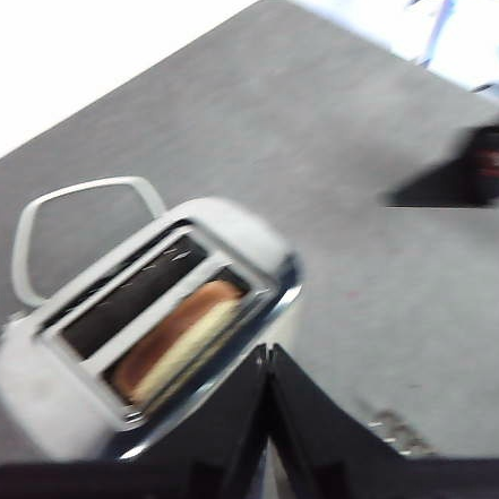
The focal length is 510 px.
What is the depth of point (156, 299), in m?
0.44
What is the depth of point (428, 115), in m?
0.84
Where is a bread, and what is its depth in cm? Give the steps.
Pixel: (149, 364)
Opposite edges: (121, 392), (232, 284)
Size in the image = √((232 − 121)² + (392 − 284)²) = 155 px
True size ≈ 12.4 cm
Depth = focal length × true size / size in the image = 510 × 12.4 / 155 = 40.8 cm
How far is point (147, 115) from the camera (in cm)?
82.5
